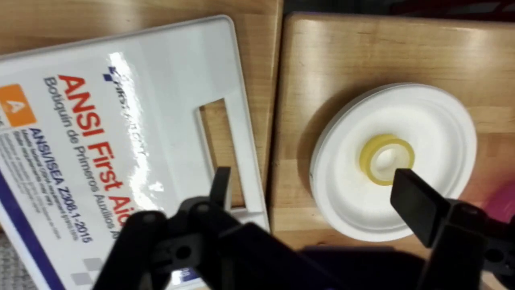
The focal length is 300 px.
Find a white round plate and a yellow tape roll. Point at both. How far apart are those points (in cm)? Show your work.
White round plate: at (446, 117), depth ~ 26.5 cm
Yellow tape roll: at (367, 157), depth ~ 26.4 cm
Gap across the image ~ 8.0 cm
Depth gap = 26.5 - 26.4 = 0.1 cm
Distance = sqrt(gap across the image**2 + depth gap**2) = sqrt(8.0**2 + 0.1**2) = 8.0 cm
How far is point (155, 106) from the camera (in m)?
0.210
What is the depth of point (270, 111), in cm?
25.8
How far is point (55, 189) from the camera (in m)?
0.217
